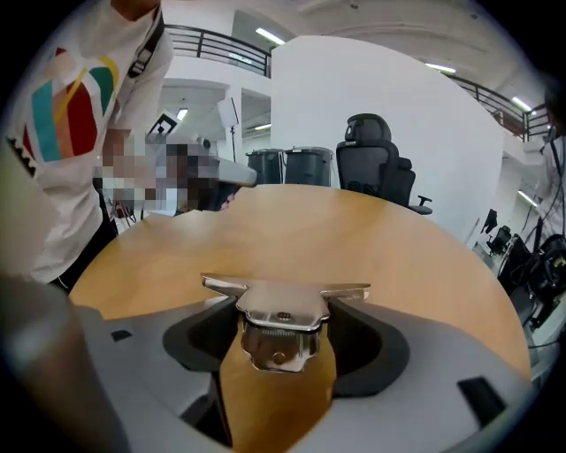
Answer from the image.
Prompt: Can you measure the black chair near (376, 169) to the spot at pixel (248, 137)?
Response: 6.48 meters

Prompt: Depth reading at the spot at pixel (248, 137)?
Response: 5.35 meters

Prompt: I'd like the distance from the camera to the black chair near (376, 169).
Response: 0.58 meters

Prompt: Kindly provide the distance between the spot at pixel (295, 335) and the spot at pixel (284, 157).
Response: 2.50 meters

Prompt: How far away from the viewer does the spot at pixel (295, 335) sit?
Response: 0.07 meters

